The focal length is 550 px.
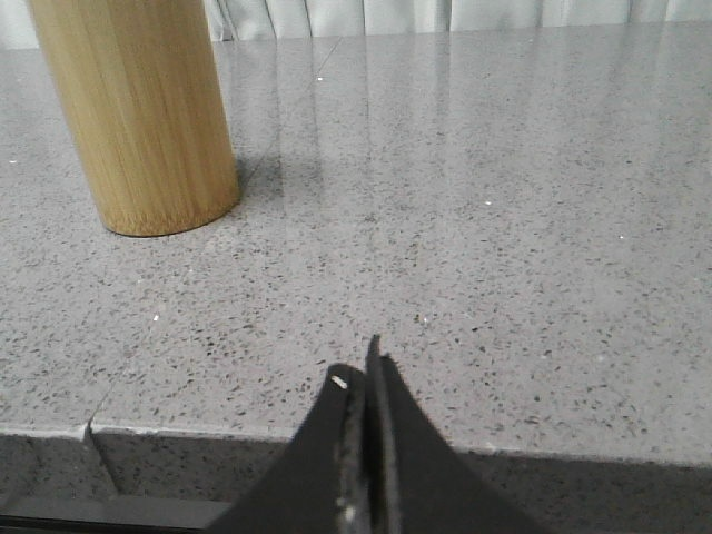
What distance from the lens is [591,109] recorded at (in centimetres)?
42.3

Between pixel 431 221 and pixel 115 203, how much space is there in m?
0.17

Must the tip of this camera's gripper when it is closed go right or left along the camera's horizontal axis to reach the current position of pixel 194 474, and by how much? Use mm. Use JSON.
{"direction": "left", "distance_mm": 58}

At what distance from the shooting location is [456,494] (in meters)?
0.07

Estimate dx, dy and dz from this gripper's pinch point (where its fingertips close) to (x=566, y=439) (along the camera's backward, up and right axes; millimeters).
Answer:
(-55, -26, 64)

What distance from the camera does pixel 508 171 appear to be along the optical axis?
34.0 cm

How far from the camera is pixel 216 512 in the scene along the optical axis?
20.0 centimetres

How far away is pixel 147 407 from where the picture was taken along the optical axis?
0.20 meters

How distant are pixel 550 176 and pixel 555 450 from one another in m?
0.20

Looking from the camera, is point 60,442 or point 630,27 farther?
point 630,27

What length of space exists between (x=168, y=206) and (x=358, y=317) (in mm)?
128

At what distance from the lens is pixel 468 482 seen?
7.1cm

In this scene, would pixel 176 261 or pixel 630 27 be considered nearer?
pixel 176 261

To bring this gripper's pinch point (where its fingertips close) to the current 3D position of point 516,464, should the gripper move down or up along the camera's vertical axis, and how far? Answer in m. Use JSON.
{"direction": "down", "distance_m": 0.033}

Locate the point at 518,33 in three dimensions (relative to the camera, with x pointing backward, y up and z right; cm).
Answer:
(-66.1, 26.3, 19.9)

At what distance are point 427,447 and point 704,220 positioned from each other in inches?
10.20

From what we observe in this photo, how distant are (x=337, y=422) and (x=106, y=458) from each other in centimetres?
14.4

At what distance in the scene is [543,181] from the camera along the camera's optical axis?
12.78 inches

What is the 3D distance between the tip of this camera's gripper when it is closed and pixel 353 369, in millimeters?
13

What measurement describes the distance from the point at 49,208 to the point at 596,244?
0.31 metres

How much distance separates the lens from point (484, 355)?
0.674ft

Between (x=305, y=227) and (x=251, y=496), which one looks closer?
(x=251, y=496)

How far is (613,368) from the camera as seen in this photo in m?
0.20

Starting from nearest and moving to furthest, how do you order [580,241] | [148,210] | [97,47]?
[97,47], [580,241], [148,210]

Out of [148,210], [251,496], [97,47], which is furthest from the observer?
[148,210]

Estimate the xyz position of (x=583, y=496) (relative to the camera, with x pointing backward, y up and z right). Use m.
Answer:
(-0.174, -0.076, 0.073)

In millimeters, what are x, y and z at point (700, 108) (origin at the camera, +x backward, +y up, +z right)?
(-409, 108, 258)
